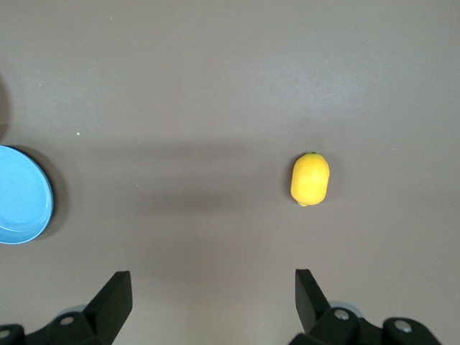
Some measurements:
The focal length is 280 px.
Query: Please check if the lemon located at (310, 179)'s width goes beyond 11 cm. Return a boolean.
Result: False
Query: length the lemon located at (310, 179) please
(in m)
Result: My estimate is 0.087 m.
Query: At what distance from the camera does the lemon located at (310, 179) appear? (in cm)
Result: I'd estimate 43.6 cm.
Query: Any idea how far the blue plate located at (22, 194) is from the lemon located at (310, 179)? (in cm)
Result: Straight line: 54.5 cm.
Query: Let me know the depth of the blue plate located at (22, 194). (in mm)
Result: The blue plate located at (22, 194) sits about 541 mm away.
